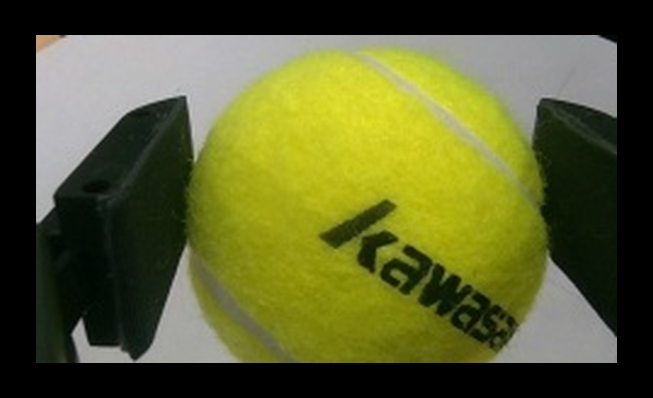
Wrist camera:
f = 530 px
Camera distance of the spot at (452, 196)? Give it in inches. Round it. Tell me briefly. 3in or so.
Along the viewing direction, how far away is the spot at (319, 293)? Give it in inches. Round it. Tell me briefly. About 3in.
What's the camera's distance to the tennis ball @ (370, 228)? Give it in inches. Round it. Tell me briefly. 3in from the camera.
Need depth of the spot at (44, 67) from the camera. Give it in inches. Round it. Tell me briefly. It's 13in away.
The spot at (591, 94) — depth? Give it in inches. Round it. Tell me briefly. The spot at (591, 94) sits about 15in away.
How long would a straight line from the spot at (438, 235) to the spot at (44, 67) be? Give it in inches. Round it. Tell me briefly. Estimated: 13in.
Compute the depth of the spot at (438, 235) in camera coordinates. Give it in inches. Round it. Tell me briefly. It's about 3in away.
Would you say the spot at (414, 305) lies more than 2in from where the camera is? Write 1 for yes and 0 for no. 1
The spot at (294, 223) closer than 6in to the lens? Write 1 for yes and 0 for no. 1
